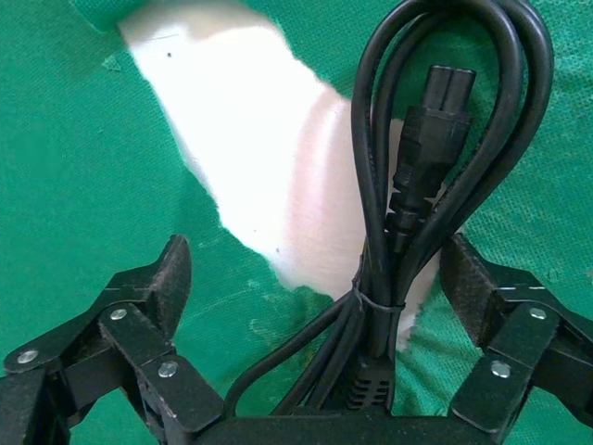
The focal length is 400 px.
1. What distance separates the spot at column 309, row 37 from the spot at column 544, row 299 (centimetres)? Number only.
11.9
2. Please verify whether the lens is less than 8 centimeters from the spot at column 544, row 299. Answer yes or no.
no
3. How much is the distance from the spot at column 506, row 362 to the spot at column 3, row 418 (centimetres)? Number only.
10.3
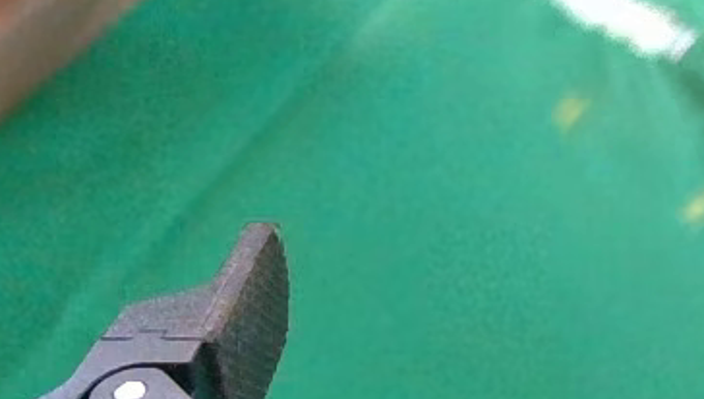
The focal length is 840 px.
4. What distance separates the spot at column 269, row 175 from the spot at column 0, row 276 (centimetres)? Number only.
9.5
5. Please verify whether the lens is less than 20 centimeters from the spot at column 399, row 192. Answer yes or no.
no
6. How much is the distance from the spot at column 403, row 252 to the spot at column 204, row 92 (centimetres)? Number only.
10.1
